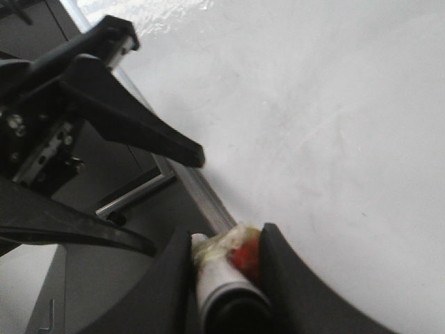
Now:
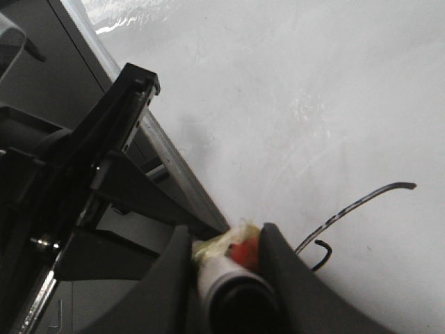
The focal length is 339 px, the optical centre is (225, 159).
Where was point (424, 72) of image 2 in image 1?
[417, 42]
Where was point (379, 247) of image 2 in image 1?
[375, 214]
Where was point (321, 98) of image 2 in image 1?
[317, 75]
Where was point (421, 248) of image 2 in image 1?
[416, 211]
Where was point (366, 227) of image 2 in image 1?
[362, 196]
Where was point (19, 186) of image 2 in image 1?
moved
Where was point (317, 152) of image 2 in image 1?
[313, 127]
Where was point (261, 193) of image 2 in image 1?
[258, 172]
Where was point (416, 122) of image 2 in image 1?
[409, 89]
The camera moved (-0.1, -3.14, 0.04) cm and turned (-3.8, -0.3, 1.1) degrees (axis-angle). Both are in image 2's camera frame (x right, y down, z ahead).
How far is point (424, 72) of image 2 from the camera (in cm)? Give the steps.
Same point in image 1: (417, 42)
Lens distortion: small
Corrected for the turn = (417, 42) rotated by (3.8, 0.3, -1.1) degrees = (422, 12)
Shift in y = 12 − 72 = -60 px
Pixels from centre = 12 − 159 = -147 px
Depth = (focal length × move down − pixels from centre × move ahead) / shift = (339 × (-3.14) − (-147) × 0.04) / (-60) = (-1064.46 − (-5.88)) / (-60) = -1058.58 / (-60) = 17.6 cm
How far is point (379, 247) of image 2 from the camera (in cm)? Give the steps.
Same point in image 1: (375, 214)
Lens distortion: small
Corrected for the turn = (375, 214) rotated by (3.8, 0.3, -1.1) degrees = (377, 188)
Shift in y = 188 − 247 = -59 px
Pixels from centre = 188 − 159 = 29 px
Depth = (focal length × move down − pixels from centre × move ahead) / shift = (339 × (-3.14) − 29 × 0.04) / (-59) = (-1064.46 − 1.16) / (-59) = -1065.62 / (-59) = 18.1 cm
